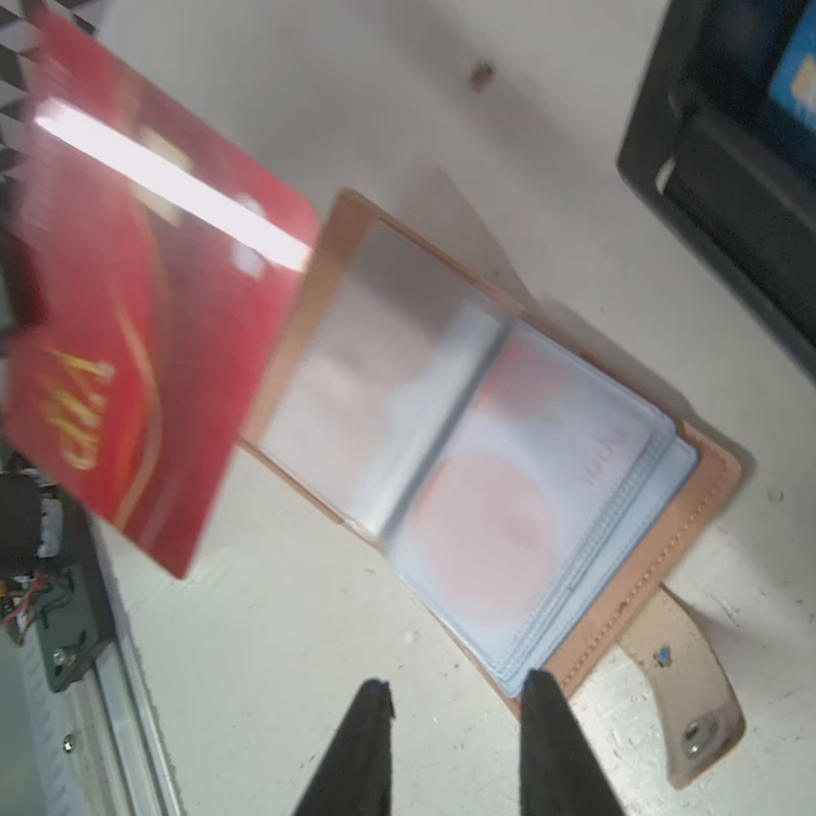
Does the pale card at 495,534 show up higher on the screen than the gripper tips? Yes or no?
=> Yes.
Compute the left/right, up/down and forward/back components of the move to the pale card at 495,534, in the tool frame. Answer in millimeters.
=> 26 to the right, 27 down, 76 forward
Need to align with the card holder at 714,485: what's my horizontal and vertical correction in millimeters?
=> 82 to the right, 3 up
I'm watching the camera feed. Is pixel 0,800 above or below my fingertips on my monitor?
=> Below.
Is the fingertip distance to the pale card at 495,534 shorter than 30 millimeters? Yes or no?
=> No.
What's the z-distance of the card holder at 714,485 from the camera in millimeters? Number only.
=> 148
